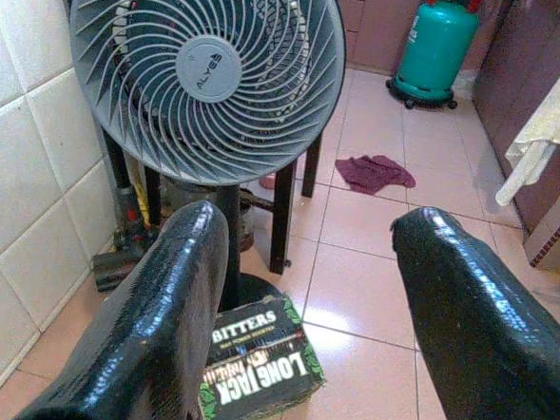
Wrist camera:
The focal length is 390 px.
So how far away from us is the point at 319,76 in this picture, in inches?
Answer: 14.1 inches
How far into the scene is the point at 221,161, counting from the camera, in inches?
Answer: 15.6 inches
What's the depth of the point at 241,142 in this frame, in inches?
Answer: 15.3 inches
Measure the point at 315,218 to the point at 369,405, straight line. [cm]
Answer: 51.3 centimeters
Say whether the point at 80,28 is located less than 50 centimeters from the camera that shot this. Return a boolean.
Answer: True
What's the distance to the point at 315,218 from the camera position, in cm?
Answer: 111.9 centimeters
